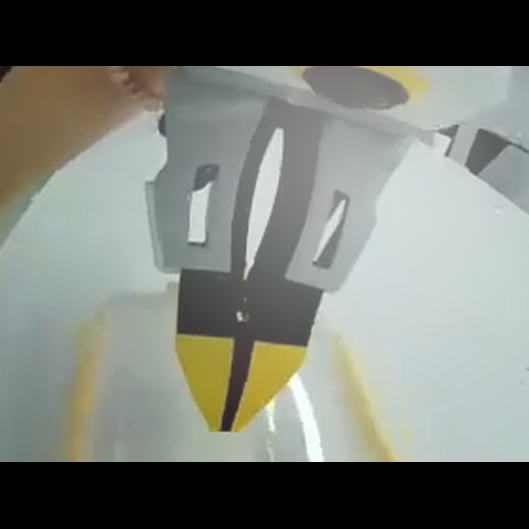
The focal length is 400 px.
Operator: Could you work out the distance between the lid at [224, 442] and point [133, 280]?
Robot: Looks like 18.7 cm.
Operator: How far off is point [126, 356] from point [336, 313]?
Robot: approx 20.0 cm
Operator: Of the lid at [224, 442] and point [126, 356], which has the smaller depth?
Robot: The lid at [224, 442] sits closer.
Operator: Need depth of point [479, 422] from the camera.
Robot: Roughly 28.4 cm from the viewpoint.
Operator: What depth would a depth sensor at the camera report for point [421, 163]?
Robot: Close to 115.7 cm.
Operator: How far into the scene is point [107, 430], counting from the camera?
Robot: Somewhere near 22.4 cm.
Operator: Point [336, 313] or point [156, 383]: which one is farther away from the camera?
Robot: The more distant is point [336, 313].
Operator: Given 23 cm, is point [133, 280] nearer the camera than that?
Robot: no
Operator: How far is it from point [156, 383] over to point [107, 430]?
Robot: My estimate is 5.2 cm.
